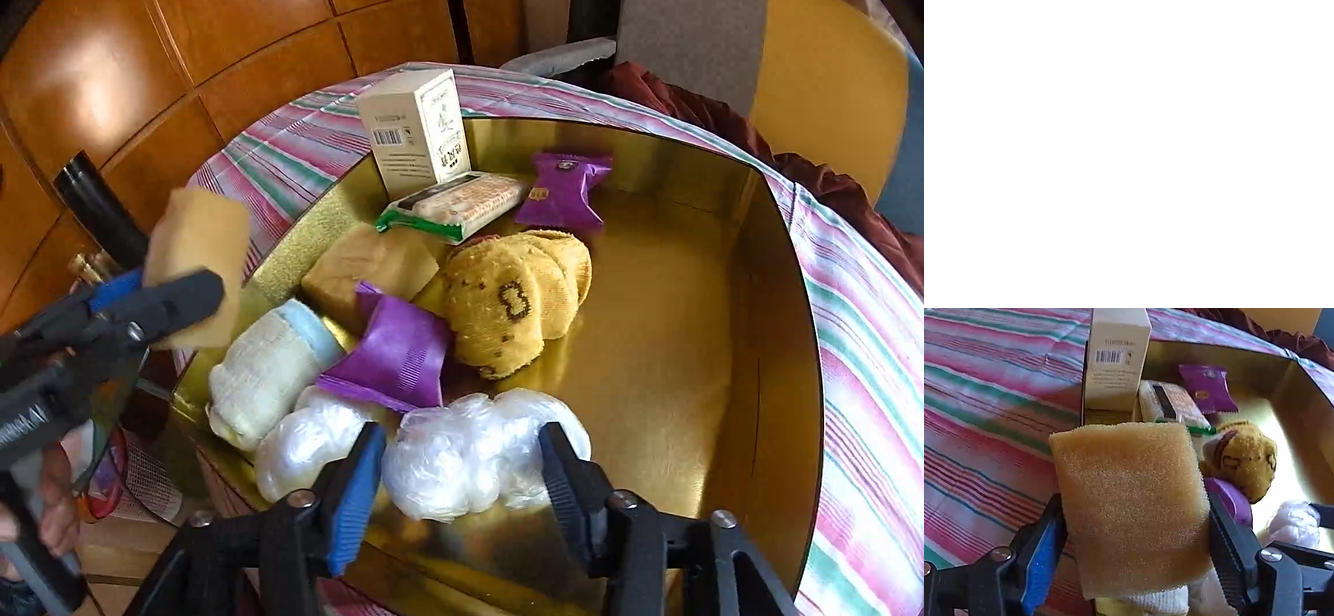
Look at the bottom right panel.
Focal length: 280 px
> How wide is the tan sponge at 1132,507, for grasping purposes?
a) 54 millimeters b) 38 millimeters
a
